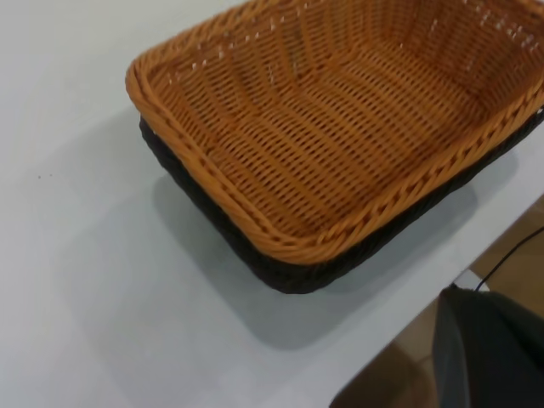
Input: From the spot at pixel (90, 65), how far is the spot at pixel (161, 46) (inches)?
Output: 9.1in
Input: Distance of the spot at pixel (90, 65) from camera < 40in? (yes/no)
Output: yes
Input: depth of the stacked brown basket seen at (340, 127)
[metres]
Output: 0.493m
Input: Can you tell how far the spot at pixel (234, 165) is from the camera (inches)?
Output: 17.9in
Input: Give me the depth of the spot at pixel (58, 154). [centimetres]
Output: 51.5cm
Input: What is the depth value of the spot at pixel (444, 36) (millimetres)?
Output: 506mm
